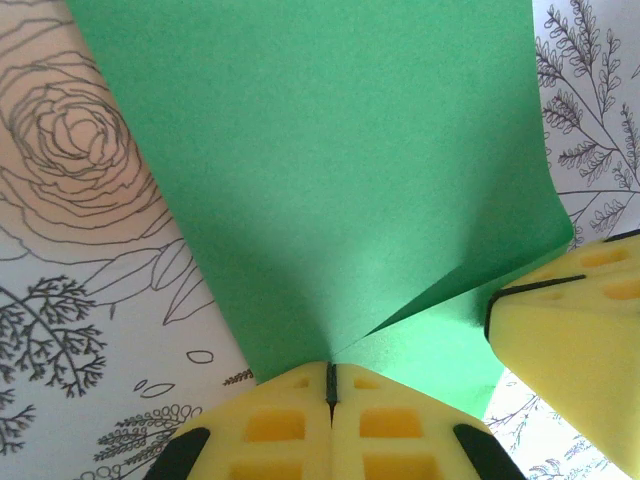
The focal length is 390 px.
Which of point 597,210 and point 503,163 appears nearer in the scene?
point 503,163

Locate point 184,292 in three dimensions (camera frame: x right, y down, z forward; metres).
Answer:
(-0.027, 0.010, 0.075)

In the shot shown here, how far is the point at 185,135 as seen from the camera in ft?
0.225

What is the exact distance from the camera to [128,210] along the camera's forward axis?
68 mm

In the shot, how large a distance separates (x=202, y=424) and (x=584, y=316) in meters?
0.073

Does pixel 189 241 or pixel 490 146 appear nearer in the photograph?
pixel 189 241

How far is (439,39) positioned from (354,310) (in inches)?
2.55

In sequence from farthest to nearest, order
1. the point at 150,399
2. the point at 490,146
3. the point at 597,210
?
the point at 597,210 > the point at 490,146 > the point at 150,399

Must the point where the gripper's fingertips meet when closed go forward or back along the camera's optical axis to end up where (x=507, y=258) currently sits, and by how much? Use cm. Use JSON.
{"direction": "forward", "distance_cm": 1.9}

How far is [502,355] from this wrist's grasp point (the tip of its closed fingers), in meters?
0.043

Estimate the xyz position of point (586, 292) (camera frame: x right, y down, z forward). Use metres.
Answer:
(0.056, 0.011, 0.082)

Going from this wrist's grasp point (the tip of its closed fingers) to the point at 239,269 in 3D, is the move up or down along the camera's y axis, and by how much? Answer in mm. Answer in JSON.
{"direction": "up", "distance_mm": 29}

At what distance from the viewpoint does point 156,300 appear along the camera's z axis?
73mm

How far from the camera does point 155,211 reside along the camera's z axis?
7.0 centimetres

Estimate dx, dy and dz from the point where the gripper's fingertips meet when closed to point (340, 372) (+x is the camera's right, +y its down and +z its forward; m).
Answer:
(0.002, -0.006, -0.010)

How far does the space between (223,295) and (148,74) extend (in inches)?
1.66

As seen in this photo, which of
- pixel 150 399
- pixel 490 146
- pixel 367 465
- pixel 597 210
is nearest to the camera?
pixel 367 465

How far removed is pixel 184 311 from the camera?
0.250ft

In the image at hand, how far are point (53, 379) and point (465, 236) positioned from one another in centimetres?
9.6

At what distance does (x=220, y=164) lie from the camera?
0.238 ft

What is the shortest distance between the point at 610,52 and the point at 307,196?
4.06 inches

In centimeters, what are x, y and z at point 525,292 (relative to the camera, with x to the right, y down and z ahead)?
(4.9, 1.3, 9.5)

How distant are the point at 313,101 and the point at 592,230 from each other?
10.9 centimetres

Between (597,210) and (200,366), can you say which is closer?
(200,366)

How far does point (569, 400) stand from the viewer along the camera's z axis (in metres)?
0.080

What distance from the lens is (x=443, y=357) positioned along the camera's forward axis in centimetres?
10.9

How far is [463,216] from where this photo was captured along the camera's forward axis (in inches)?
4.00
